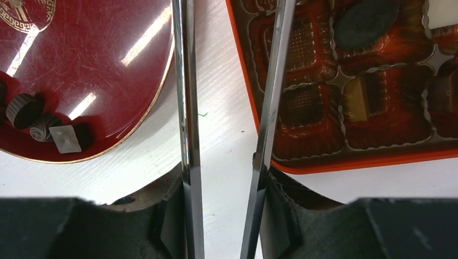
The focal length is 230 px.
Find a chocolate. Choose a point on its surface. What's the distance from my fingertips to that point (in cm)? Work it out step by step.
Where the fingertips would meet: pixel (225, 156), depth ≈ 15.0 cm
Chocolate: pixel (48, 121), depth ≈ 22.3 cm
Ahead = object depth − fingertip depth = 22.3 − 15.0 = 7.3 cm
Right of the fingertips ≈ -17.1 cm
Down from the fingertips ≈ -2.6 cm
Distance = √(ahead² + right² + down²) = √(7.3² + (-17.1)² + (-2.6)²) = 18.8 cm
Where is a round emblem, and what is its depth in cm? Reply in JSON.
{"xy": [26, 14], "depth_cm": 19.6}
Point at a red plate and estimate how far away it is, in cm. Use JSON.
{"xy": [86, 50], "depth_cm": 19.8}
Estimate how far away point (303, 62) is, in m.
0.165
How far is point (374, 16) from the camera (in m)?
0.145
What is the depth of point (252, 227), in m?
0.105
